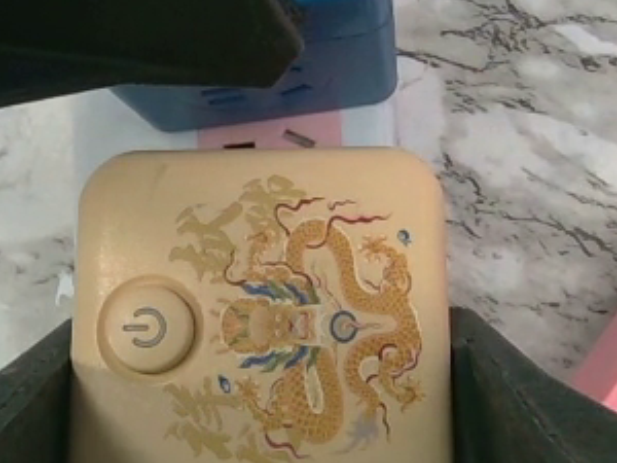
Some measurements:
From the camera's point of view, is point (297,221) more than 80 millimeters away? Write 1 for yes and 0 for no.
1
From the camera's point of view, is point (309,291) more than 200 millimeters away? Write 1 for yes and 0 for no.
0
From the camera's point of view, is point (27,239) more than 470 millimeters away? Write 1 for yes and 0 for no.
0
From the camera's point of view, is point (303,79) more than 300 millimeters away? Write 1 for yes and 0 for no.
0
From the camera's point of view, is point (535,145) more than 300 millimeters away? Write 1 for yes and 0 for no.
0
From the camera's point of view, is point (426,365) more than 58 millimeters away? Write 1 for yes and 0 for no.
1
